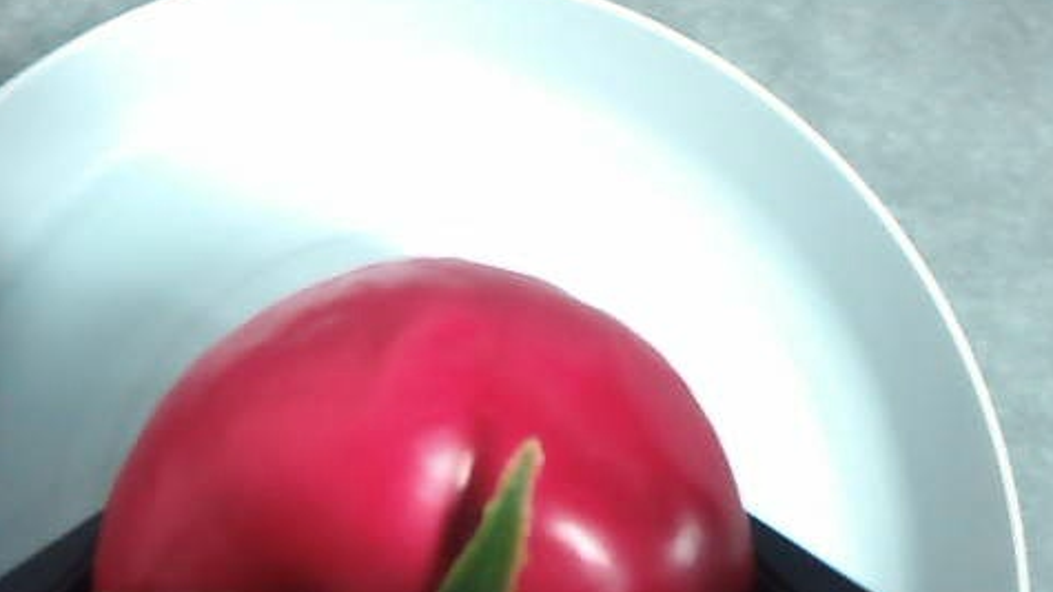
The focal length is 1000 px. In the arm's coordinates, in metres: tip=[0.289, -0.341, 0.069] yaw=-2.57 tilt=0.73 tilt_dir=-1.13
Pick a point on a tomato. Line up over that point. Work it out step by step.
Tomato: at (318, 477)
Spot straight below the gripper: (428, 531)
Error right in the picture ≈ -0.014 m
Error up in the picture ≈ 0.002 m
Picture right, in the arm's axes = (cos(yaw), sin(yaw)) = (cos(-2.57), sin(-2.57)) = (-0.841, -0.541)
Picture up, in the arm's axes = (-sin(yaw), cos(yaw)) = (0.541, -0.841)
Move = error right × picture right + error up × picture up = -0.014 × (-0.841, -0.541) + 0.002 × (0.541, -0.841) = (0.013, 0.006) m
New position = tip + move = (0.289, -0.341) + (0.013, 0.006) = (0.302, -0.335) m
Length of the move = √(0.013² + 0.006²) = 0.014 m
Lined up already (within 0.02 m)? 0.014 < 0.02, so yes
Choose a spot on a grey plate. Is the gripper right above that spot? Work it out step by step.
Grey plate: at (258, 134)
Spot straight below the gripper: (428, 531)
Error right in the picture ≈ -0.025 m
Error up in the picture ≈ 0.072 m
Picture right, in the arm's axes = (cos(yaw), sin(yaw)) = (cos(-2.57), sin(-2.57)) = (-0.841, -0.541)
Picture up, in the arm's axes = (-sin(yaw), cos(yaw)) = (0.541, -0.841)
Move = error right × picture right + error up × picture up = -0.025 × (-0.841, -0.541) + 0.072 × (0.541, -0.841) = (0.060, -0.047) m
New position = tip + move = (0.289, -0.341) + (0.060, -0.047) = (0.349, -0.388) m
Length of the move = √(0.060² + (-0.047)²) = 0.076 m
Lined up (within 0.02 m)? 0.076 ≥ 0.02, so no
